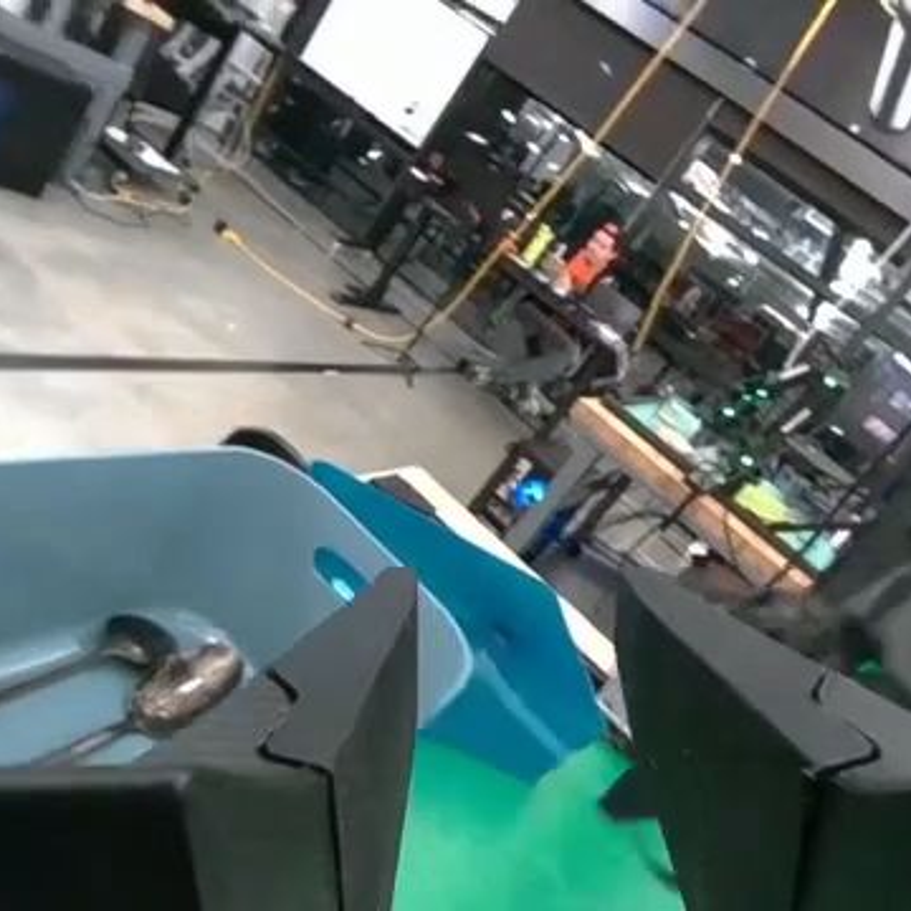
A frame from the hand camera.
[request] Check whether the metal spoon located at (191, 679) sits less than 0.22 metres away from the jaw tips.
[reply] Nope
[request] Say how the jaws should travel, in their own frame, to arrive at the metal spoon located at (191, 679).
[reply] Left 0.142 metres / down 0.195 metres / forward 0.264 metres
